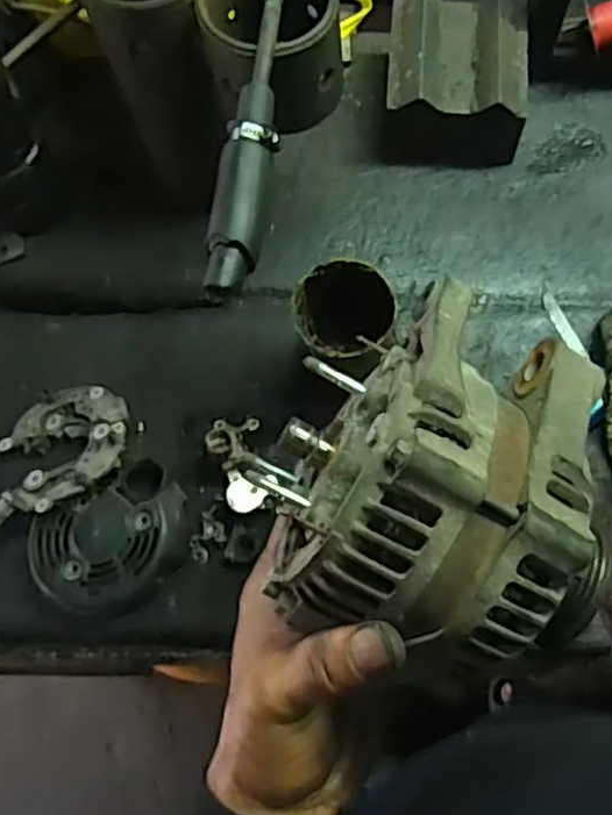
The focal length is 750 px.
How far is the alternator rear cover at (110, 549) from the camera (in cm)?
57.1
